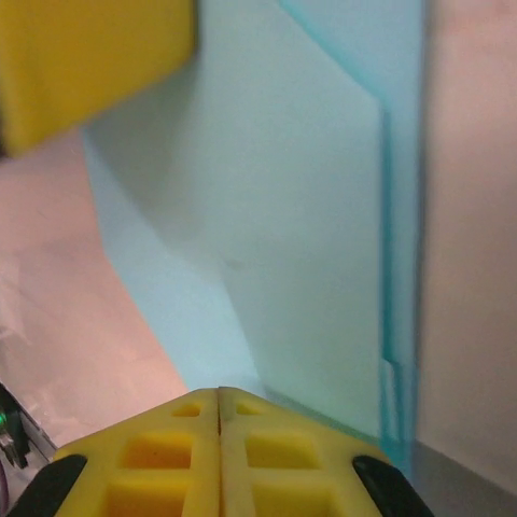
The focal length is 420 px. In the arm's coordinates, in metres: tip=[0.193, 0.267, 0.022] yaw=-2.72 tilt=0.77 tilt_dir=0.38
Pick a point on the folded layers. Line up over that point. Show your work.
Folded layers: at (303, 215)
Spot straight below the gripper: (256, 382)
Offset right in the image: about 0.009 m
Offset up in the image: about 0.045 m
Image right, in the arm's axes = (cos(yaw), sin(yaw)) = (cos(-2.72), sin(-2.72)) = (-0.912, -0.409)
Image up, in the arm's axes = (-sin(yaw), cos(yaw)) = (0.409, -0.912)
Move = offset right * image right + offset up * image up = 0.009 * (-0.912, -0.409) + 0.045 * (0.409, -0.912) = (0.010, -0.045) m
Target = tip + move = (0.193, 0.267) + (0.010, -0.045) = (0.203, 0.222) m
Length of the move = sqrt(0.010^2 + (-0.045)^2) = 0.046 m
Lined up before moving (within 0.02 m)? 0.046 >= 0.02, so no
